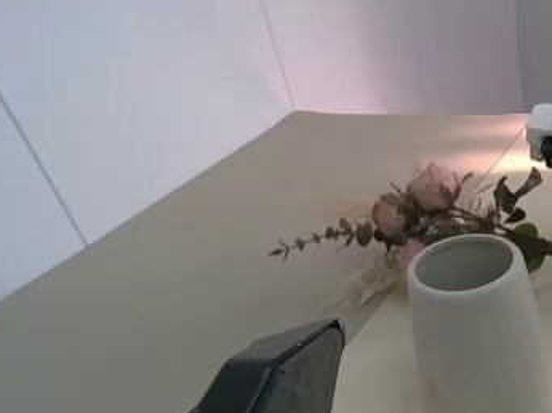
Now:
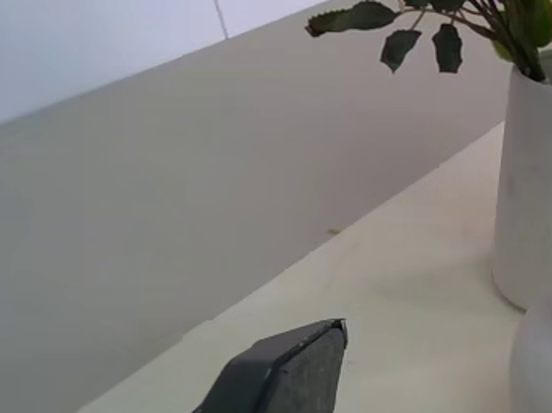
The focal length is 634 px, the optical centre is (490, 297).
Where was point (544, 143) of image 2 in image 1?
[462, 348]
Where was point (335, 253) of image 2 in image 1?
out of view
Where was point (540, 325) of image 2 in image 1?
out of view
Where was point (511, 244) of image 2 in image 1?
out of view
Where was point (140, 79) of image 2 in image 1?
out of view
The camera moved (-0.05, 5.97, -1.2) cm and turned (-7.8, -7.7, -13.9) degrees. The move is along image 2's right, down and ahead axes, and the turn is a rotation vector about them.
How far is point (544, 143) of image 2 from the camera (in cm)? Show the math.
In image 1: (462, 348)
Lens distortion: small
Corrected for the turn = (462, 348) rotated by (7.8, 7.7, 13.9) degrees = (546, 264)
Parallax in y = 264 − 143 = 121 px
Pixels from centre = 264 − 297 = -33 px
Depth = (focal length × move down − pixels from centre × move ahead) ÷ parallax = (634 × 5.97 − (-33) × (-1.2)) ÷ 121 = (3784.98 − 39.6) ÷ 121 = 3745.38 ÷ 121 = 31.0 cm
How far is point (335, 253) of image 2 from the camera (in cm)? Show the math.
In image 1: out of view, so can't triangulate
Estimated depth ≈ 42.4 cm
